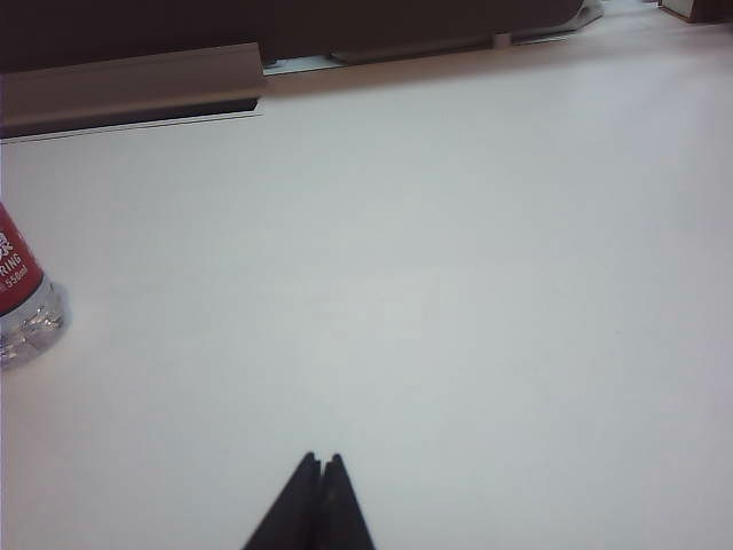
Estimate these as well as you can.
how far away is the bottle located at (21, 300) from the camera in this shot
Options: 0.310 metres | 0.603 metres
0.310 metres
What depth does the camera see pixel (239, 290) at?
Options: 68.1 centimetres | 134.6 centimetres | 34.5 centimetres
34.5 centimetres
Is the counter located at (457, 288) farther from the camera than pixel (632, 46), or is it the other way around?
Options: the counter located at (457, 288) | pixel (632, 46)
pixel (632, 46)
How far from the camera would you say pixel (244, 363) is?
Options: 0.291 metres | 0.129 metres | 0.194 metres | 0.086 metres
0.291 metres
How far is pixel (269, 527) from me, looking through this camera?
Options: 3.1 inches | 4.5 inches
3.1 inches
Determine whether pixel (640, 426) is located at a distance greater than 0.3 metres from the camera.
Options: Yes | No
No
